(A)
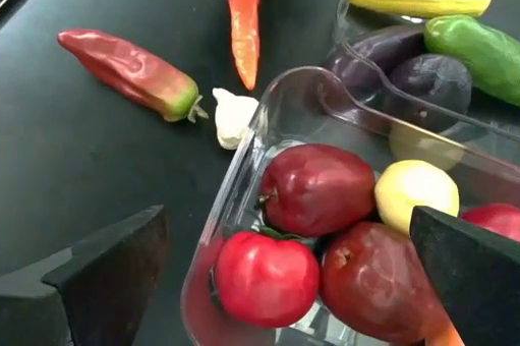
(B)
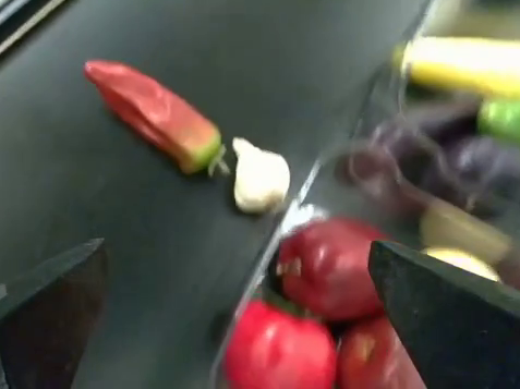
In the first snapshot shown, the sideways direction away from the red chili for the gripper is right.
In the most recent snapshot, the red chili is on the left.
